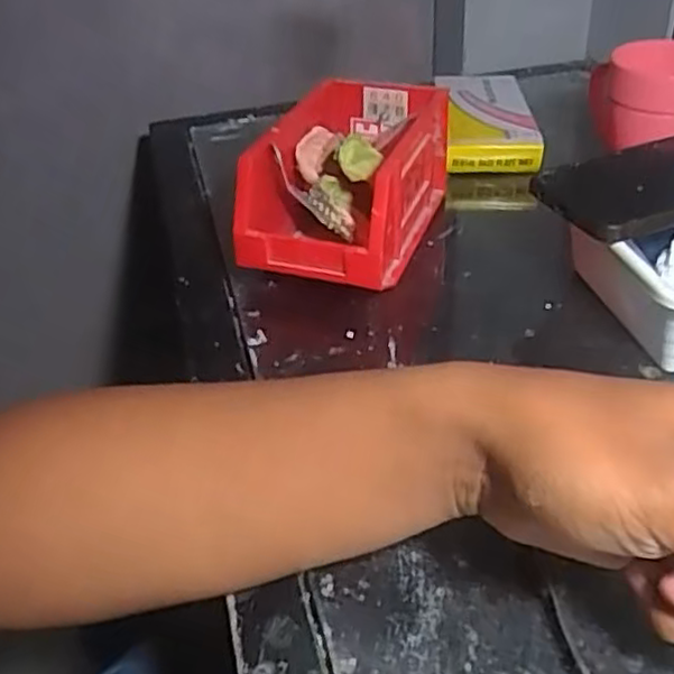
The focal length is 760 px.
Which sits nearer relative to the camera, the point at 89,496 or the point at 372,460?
the point at 372,460

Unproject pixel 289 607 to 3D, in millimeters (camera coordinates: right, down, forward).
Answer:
(-20, 113, 330)

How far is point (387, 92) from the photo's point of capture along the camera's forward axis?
1.789 feet

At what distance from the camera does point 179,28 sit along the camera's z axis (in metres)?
0.789

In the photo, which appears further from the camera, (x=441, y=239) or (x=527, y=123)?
(x=527, y=123)

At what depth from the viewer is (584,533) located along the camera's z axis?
0.244 m

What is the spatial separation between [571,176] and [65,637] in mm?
527

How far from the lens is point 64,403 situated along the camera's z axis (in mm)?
339

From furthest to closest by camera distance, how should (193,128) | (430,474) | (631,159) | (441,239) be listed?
(193,128) → (441,239) → (631,159) → (430,474)

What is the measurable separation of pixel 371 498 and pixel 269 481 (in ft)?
0.132

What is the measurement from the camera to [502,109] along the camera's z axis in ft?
2.110

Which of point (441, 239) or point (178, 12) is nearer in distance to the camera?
point (441, 239)

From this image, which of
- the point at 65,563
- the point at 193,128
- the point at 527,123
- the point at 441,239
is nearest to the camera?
the point at 65,563

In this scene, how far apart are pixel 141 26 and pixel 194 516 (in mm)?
655

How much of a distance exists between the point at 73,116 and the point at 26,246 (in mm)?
148

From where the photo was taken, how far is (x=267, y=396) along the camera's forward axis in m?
0.308

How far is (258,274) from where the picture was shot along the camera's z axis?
50.1 cm

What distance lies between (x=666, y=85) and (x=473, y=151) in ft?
0.490

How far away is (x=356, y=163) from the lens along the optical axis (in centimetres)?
50.0

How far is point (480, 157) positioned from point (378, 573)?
372 millimetres

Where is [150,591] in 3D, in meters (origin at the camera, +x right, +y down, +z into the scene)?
(-0.075, 0.102, 0.315)

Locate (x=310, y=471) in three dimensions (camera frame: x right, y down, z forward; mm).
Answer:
(-10, 51, 294)

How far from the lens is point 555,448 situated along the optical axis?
0.249 metres
